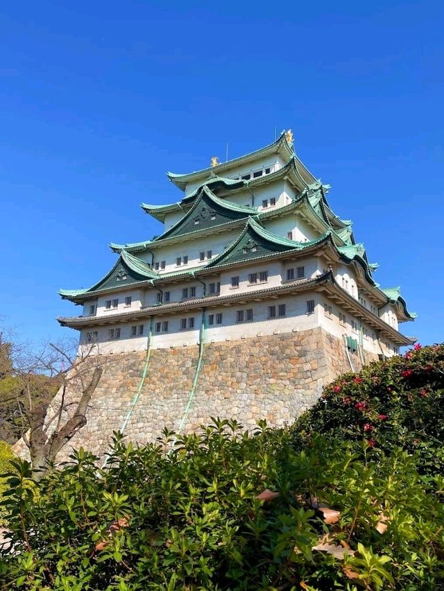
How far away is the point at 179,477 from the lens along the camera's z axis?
3.39m

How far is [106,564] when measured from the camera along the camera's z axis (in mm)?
3139

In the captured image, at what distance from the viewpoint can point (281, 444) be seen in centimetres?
508

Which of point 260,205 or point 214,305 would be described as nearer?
point 214,305

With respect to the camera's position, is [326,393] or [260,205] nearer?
[326,393]

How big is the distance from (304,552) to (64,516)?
2.00m

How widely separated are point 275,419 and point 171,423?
6.27m

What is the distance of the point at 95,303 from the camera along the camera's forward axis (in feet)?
106

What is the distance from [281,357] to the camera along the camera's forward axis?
21.7m

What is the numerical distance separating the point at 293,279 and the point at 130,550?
20.7m

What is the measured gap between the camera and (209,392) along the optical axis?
23.1 meters

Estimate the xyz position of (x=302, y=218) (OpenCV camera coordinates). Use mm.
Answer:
(5119, -4942, 26734)

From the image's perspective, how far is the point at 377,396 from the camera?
695 centimetres

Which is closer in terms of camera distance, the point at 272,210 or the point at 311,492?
the point at 311,492

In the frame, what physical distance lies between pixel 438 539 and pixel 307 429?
4.60 meters

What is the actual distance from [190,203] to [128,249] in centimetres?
608

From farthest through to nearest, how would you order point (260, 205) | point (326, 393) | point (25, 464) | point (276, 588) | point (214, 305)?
point (260, 205) > point (214, 305) > point (326, 393) > point (25, 464) > point (276, 588)

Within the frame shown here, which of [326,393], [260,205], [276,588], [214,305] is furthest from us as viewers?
[260,205]

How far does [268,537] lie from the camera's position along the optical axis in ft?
8.64

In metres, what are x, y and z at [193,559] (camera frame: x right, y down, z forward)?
(-0.19, 1.70, 2.70)

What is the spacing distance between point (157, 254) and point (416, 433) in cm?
2808

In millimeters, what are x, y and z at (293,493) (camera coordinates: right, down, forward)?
(504, 1389, 2936)

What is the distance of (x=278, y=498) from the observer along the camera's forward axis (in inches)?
117
